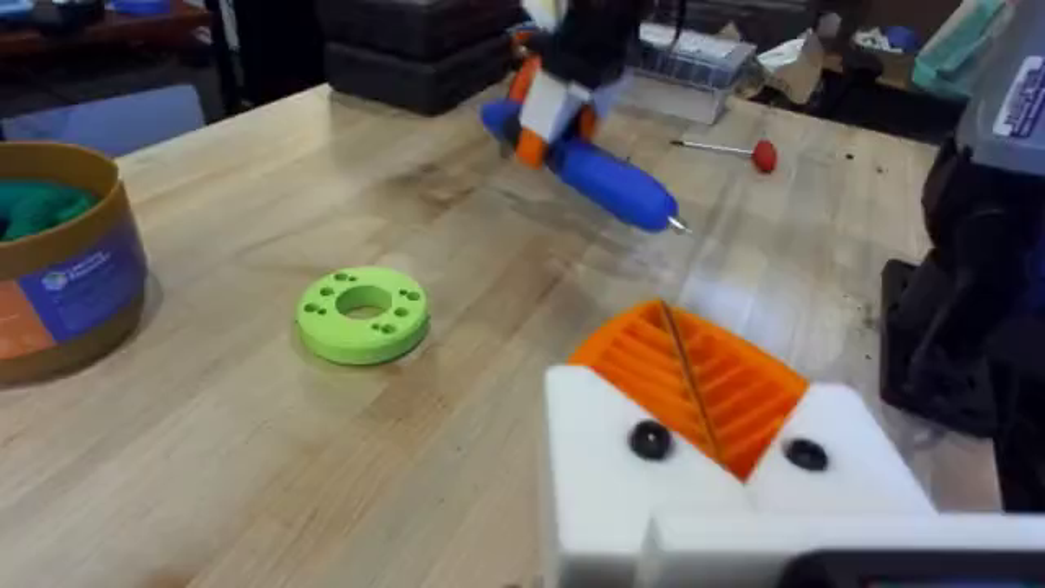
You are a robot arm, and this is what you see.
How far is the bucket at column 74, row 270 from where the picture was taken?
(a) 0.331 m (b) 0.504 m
a
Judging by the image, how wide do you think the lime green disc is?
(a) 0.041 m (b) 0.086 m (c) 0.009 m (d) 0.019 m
b
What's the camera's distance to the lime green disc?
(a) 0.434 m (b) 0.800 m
a
